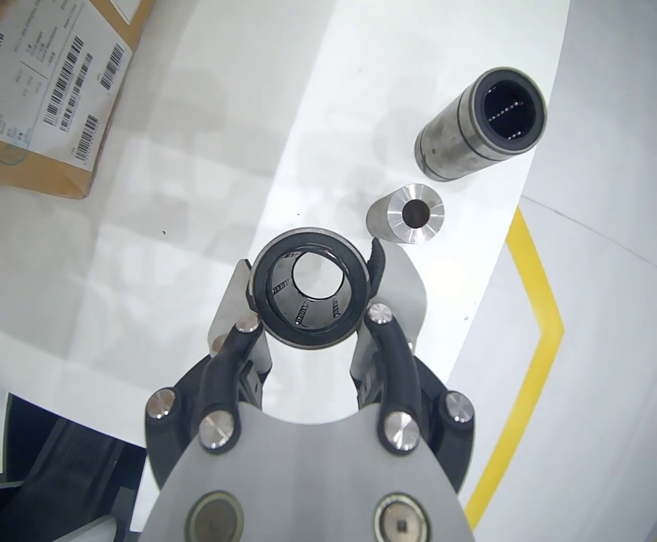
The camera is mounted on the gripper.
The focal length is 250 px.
Q1. Estimate depth: the small steel sleeve at [406, 218]. Roughly is fine. Tell me briefly.
A1. Along the camera's viewing axis, the small steel sleeve at [406, 218] is 154mm out.

Q2. Estimate depth: point [109, 28]. Roughly is fine. Tell me briefly.
A2. Along the camera's viewing axis, point [109, 28] is 146mm out.

Q3. Estimate depth: point [149, 276]. Roughly is fine. Tell me briefly.
A3. Along the camera's viewing axis, point [149, 276] is 192mm out.

Q4. Estimate depth: point [151, 440]. Roughly is fine. Tell me briefly.
A4. Along the camera's viewing axis, point [151, 440] is 63mm out.

Q5. Estimate depth: point [413, 464]. Roughly is fine. Tell me briefly.
A5. Along the camera's viewing axis, point [413, 464] is 51mm out.

Q6. Estimate depth: point [372, 187]. Roughly is fine. Tell me briefly.
A6. Along the camera's viewing axis, point [372, 187] is 196mm out.

Q7. how far away is point [573, 302] from the camera in this shot
Roughly is fine. Tell me briefly.
A7. The camera sees point [573, 302] at a depth of 856mm.

Q8. Give the 3D distance separating point [109, 28] and the small steel sleeve at [406, 218]. Roughly is fine. Tell me briefly.
A8. Point [109, 28] and the small steel sleeve at [406, 218] sit about 236mm from each other.

